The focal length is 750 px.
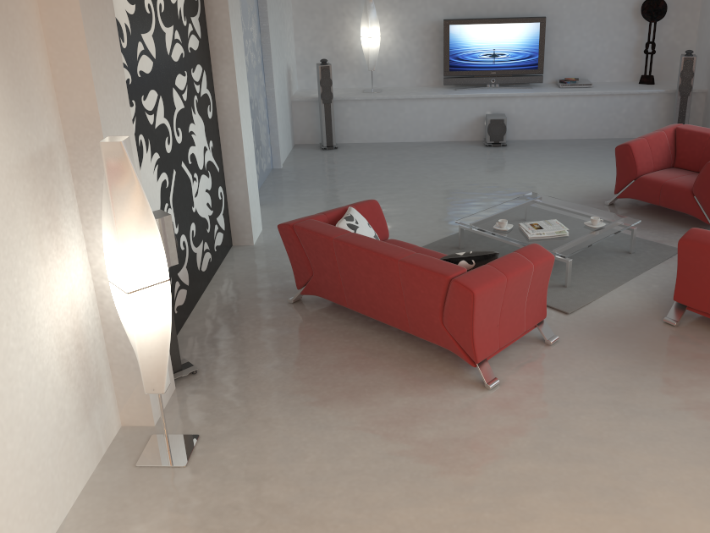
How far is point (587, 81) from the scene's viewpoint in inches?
397

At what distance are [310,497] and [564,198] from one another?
505 cm

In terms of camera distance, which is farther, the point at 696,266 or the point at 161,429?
the point at 696,266

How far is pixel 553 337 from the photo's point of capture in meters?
5.11

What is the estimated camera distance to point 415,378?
4802 mm

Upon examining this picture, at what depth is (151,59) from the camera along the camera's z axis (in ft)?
16.4

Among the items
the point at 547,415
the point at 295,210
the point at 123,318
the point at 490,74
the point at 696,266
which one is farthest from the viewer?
the point at 490,74

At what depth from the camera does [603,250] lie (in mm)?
6520

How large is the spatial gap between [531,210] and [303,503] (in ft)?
12.6

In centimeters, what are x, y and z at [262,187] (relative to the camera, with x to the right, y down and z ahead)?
(-106, -91, 865)

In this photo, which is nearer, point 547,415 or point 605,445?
point 605,445

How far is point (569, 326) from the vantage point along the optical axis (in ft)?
17.5

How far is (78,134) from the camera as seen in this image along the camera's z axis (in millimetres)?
3789

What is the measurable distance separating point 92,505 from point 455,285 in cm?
228

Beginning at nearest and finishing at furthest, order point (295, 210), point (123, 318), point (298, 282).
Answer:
point (123, 318)
point (298, 282)
point (295, 210)

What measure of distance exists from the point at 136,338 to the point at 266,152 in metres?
5.47

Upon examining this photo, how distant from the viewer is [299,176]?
8.99 metres

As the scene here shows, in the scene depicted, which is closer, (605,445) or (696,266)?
(605,445)

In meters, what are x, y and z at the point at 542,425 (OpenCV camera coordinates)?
(1.07, 0.91, 4.28)

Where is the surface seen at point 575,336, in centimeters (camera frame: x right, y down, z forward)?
(154, 49, 519)

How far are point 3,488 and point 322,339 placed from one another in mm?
2449

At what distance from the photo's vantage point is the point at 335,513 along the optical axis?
12.2ft

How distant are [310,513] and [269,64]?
6289 millimetres
